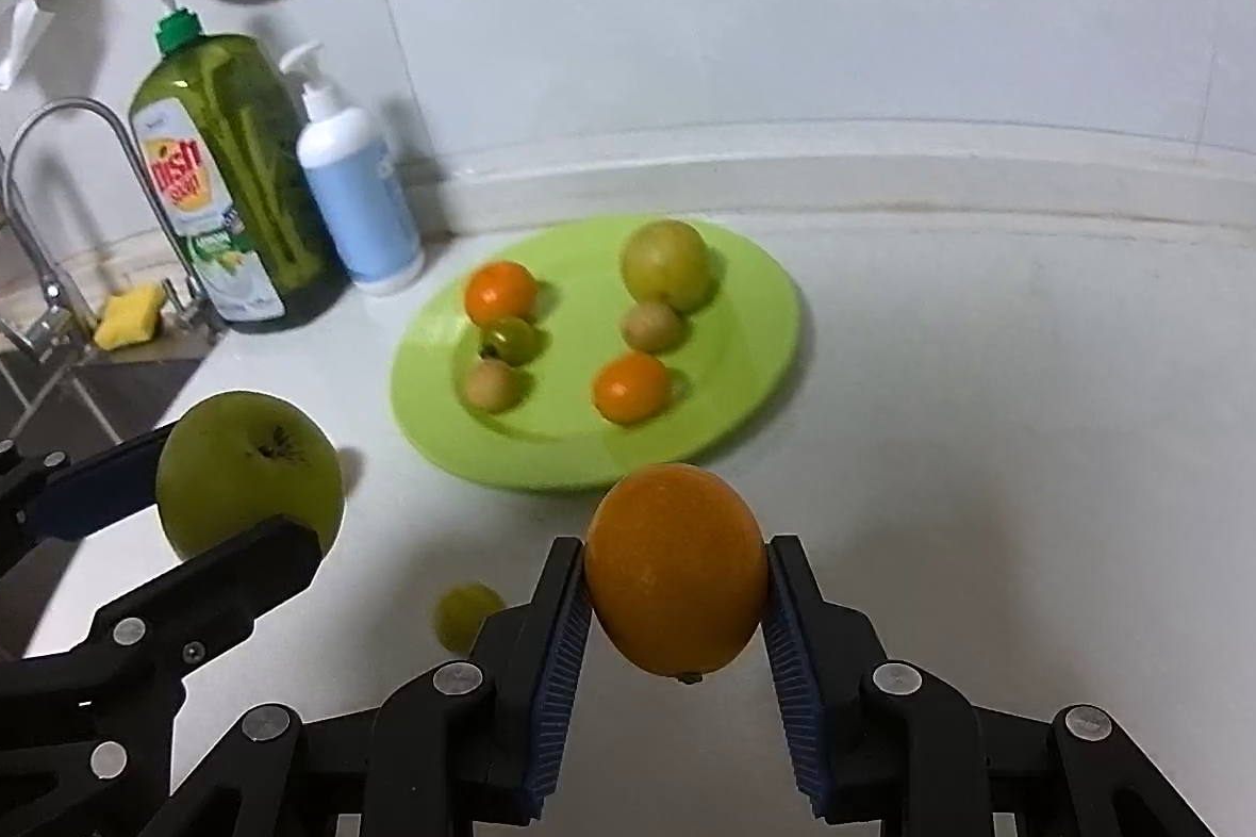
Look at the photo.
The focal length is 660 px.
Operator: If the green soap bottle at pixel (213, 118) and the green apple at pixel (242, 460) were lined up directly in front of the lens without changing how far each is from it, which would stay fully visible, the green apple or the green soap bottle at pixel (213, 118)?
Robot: the green apple
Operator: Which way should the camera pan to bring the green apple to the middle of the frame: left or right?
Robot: left
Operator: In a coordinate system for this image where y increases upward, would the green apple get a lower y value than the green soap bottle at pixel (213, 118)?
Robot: yes
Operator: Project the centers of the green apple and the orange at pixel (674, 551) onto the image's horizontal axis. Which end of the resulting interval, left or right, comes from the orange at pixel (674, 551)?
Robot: right
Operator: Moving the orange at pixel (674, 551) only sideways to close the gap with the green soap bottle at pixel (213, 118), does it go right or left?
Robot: left
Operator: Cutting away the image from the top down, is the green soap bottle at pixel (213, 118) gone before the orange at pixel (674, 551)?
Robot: yes
